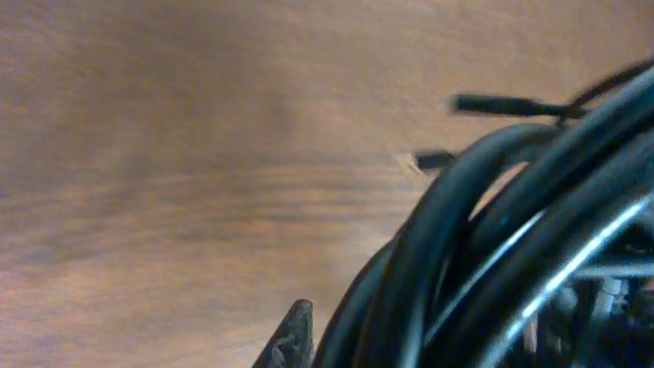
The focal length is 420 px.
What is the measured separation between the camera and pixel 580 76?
0.444 metres

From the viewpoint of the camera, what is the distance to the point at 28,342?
20.8 centimetres

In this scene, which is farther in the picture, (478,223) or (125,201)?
(125,201)

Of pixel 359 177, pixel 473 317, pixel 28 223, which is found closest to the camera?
pixel 473 317

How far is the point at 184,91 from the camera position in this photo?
9.90 inches

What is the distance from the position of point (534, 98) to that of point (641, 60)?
0.799 feet

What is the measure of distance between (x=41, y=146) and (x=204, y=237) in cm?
9.5

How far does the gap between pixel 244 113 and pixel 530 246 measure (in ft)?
0.739

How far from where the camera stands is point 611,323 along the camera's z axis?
12.4cm

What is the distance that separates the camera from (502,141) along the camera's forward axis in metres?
0.081

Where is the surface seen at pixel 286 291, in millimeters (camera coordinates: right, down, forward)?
(-26, 69, 269)

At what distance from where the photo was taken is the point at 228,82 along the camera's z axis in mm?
265

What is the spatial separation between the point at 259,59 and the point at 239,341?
0.178 metres

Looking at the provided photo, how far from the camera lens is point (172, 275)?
0.240 meters

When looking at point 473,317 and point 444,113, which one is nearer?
point 473,317

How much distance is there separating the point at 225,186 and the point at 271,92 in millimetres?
69

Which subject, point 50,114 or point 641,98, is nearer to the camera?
point 641,98

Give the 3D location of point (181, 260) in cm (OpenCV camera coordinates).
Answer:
(-8.3, 4.4, 24.3)

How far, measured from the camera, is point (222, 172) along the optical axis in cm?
25.8

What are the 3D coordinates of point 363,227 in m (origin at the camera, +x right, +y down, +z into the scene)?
(0.026, 0.031, 0.299)

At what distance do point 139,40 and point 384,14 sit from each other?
182 millimetres

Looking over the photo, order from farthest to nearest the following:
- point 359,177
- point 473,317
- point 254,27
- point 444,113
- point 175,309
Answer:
point 444,113
point 359,177
point 254,27
point 175,309
point 473,317

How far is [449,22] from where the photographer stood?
1.174ft
